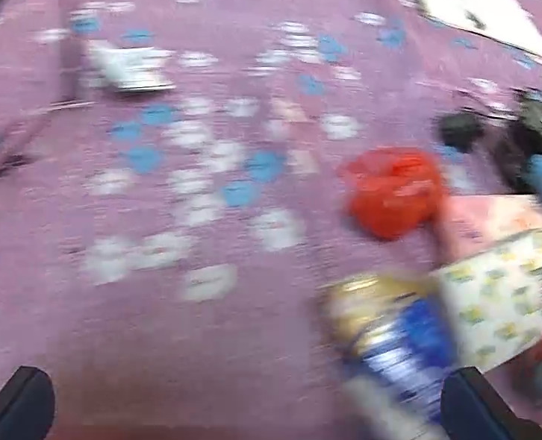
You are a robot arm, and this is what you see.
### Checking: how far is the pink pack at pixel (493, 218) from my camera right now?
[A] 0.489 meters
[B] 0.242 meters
B

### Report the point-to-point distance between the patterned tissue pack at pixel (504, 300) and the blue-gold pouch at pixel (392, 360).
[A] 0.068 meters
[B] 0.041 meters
A

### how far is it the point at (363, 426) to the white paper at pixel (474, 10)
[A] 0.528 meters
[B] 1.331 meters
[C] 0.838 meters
A

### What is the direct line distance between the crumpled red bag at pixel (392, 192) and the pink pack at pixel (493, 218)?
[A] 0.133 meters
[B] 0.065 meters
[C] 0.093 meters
B

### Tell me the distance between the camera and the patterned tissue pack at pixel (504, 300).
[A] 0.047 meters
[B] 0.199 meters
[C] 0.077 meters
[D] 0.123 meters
B

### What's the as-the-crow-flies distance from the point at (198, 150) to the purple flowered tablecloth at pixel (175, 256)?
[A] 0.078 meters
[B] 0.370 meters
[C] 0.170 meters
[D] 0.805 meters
A

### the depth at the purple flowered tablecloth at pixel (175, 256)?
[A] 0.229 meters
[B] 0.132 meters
A

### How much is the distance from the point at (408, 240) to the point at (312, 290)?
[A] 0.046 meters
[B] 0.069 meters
B

